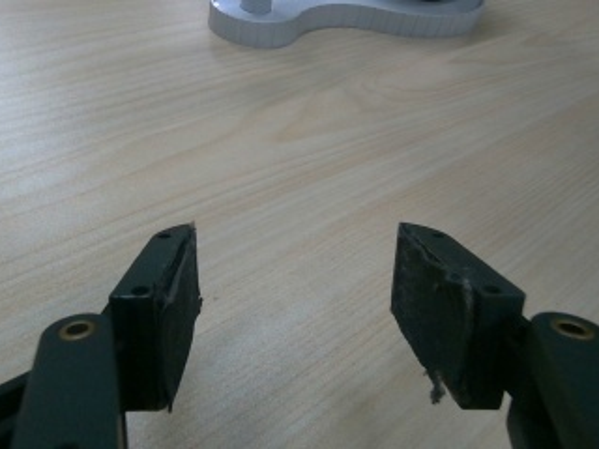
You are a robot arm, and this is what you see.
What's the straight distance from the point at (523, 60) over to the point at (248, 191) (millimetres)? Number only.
257
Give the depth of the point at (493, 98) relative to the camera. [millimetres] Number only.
263
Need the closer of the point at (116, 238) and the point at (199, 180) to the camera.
point at (116, 238)
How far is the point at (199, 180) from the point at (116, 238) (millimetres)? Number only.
42
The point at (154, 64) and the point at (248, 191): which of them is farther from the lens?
point at (154, 64)
